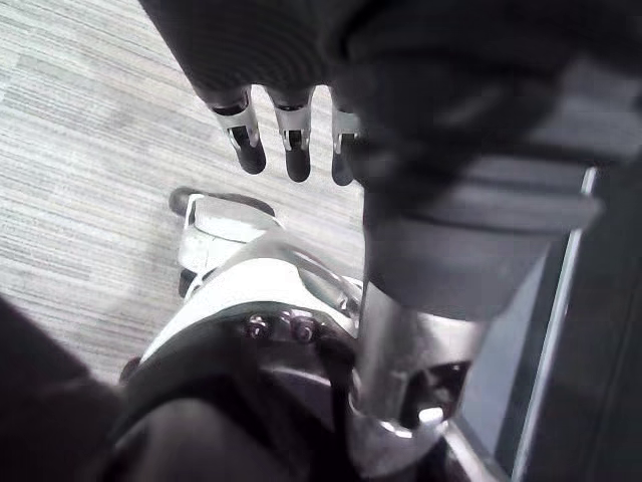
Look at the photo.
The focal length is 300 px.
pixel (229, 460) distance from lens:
8.3 centimeters
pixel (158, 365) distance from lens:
12.3 centimeters
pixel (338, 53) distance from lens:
6.1 centimeters
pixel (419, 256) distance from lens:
6.7 centimeters
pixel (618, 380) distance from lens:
56.9 centimeters
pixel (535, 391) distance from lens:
60.9 centimeters
